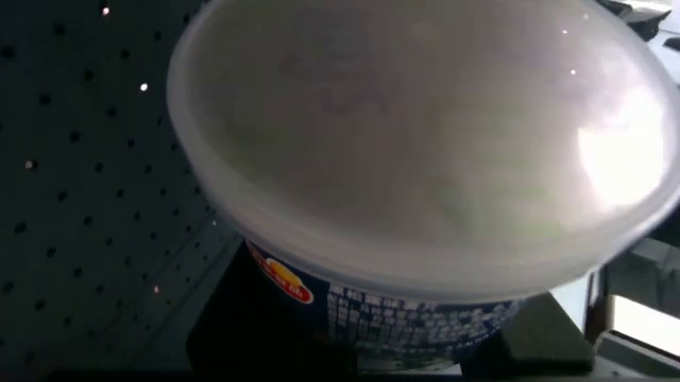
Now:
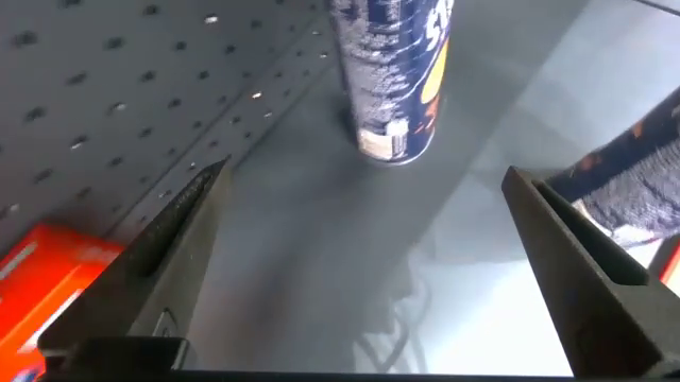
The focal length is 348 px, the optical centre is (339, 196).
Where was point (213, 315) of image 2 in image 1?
out of view
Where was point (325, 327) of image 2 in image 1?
out of view
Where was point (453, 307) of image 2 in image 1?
out of view
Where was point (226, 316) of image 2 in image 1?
out of view
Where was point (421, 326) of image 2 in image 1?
out of view
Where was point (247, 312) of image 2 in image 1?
out of view
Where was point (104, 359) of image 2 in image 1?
on the gripper
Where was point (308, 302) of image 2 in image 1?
out of view
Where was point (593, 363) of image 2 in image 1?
on the gripper
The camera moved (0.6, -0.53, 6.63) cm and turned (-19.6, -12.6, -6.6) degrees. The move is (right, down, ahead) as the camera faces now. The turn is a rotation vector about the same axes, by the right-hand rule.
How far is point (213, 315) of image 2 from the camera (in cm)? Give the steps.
In image 1: out of view, so can't triangulate
Estimated depth ≈ 25.1 cm
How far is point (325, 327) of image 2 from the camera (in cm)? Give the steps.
In image 1: out of view, so can't triangulate
Estimated depth ≈ 23.7 cm
